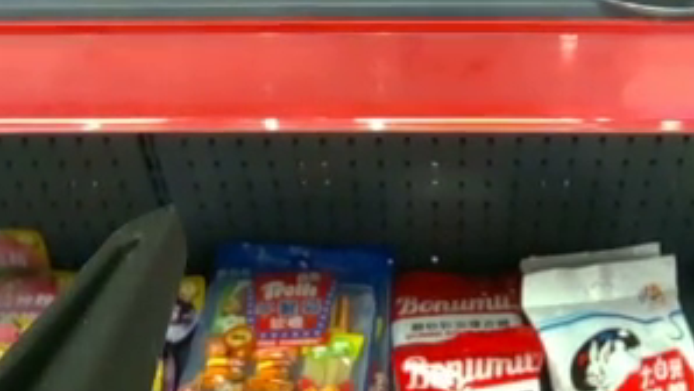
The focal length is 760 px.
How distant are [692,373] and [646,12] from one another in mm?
406

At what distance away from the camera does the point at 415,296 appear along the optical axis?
695 millimetres

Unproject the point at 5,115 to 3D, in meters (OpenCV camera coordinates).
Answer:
(-0.127, -0.028, 0.298)

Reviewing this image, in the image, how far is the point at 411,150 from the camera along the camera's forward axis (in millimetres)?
665

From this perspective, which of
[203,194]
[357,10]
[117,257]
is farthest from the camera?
[203,194]

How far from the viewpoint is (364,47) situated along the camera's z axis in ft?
0.908

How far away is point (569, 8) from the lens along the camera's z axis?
268 mm

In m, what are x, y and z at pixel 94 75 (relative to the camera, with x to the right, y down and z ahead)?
(-0.092, -0.042, 0.291)

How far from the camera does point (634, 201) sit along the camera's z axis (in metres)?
0.676

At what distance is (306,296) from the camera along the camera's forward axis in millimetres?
670

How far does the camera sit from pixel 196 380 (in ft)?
2.017

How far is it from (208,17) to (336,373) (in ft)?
1.286

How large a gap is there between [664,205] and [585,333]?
164 mm

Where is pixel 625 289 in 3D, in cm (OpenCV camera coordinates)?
(23.8, 8.2, 62.7)

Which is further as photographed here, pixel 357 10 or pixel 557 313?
pixel 557 313

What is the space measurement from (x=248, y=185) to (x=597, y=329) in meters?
0.333

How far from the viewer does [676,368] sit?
1.880ft

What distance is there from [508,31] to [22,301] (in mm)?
594

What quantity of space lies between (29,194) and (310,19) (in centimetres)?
53.7

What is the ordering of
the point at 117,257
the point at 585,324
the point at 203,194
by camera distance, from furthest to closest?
1. the point at 203,194
2. the point at 585,324
3. the point at 117,257

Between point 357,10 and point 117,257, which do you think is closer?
point 117,257

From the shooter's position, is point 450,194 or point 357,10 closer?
point 357,10

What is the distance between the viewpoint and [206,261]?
75.2 centimetres
